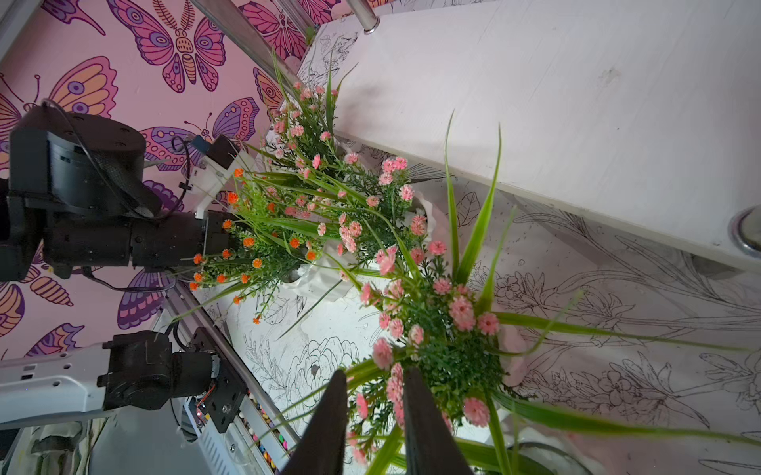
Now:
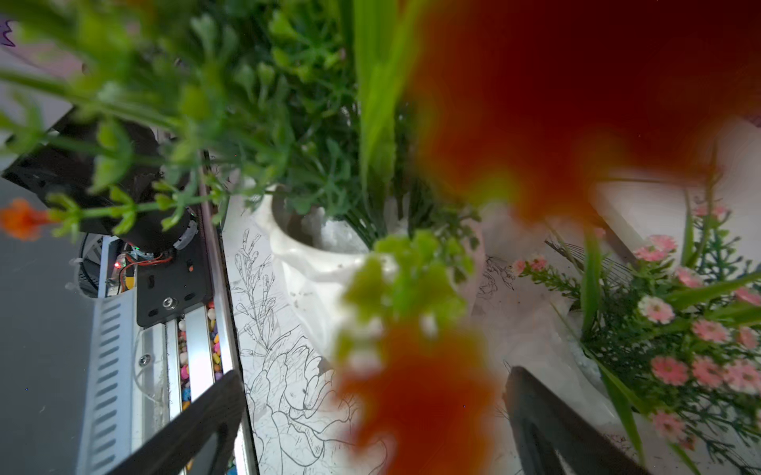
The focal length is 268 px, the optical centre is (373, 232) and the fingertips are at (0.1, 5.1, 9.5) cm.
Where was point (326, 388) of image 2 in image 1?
[320, 380]
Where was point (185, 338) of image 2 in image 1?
[246, 420]
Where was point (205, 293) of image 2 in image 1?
[241, 387]
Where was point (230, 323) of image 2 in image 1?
[262, 392]
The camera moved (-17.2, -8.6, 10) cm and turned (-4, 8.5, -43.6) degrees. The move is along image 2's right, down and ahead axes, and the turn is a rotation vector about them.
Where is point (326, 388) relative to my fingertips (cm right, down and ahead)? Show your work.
Same point in image 1: (320, 380)
Lens distortion: small, but non-square pixels can throw off triangulation
Depth by eye: about 23.9 cm
Right of the camera: about -4.1 cm
Down from the camera: about 13.0 cm
Offset = (right, down, depth) - fingertips = (-4.1, 13.0, 23.9) - (0.1, 5.1, 9.5) = (-4.2, 7.9, 14.4) cm
Between the fingers? no
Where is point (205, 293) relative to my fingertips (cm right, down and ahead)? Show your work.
Same point in image 1: (241, 387)
Lens distortion: small, but non-square pixels can throw off triangulation
Depth by eye: about 28.0 cm
Right of the camera: about -17.5 cm
Down from the camera: about 5.9 cm
Offset = (right, down, depth) - fingertips = (-17.5, 5.9, 28.0) - (0.1, 5.1, 9.5) = (-17.6, 0.8, 18.5) cm
Between the fingers? no
